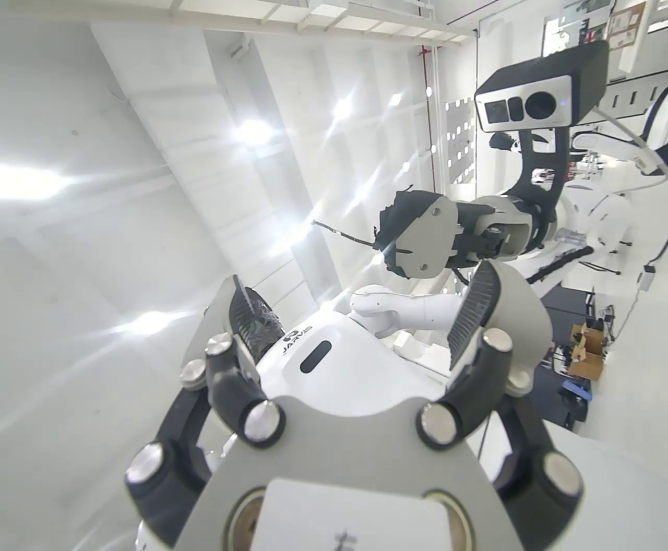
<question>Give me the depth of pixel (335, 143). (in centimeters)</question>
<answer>Approximately 402.7cm.</answer>
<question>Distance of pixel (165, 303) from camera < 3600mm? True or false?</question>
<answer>true</answer>
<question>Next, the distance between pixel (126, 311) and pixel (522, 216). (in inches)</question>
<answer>Approximately 127.0in.</answer>
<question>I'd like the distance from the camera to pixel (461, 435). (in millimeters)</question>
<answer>That's 61mm.</answer>
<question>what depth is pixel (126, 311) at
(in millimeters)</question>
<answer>Maybe 2292mm.</answer>
